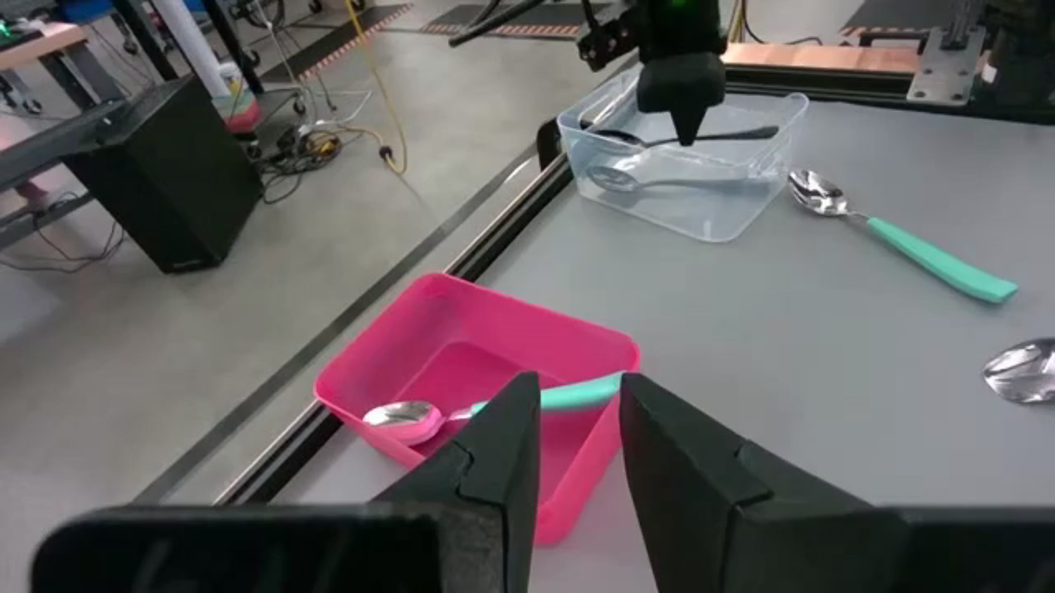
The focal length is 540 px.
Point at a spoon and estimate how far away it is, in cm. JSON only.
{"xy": [818, 195], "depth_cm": 46.5}
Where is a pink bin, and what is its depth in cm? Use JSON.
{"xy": [452, 340], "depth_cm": 43.4}
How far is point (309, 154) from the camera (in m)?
2.79
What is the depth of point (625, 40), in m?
0.41
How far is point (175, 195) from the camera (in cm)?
202.7
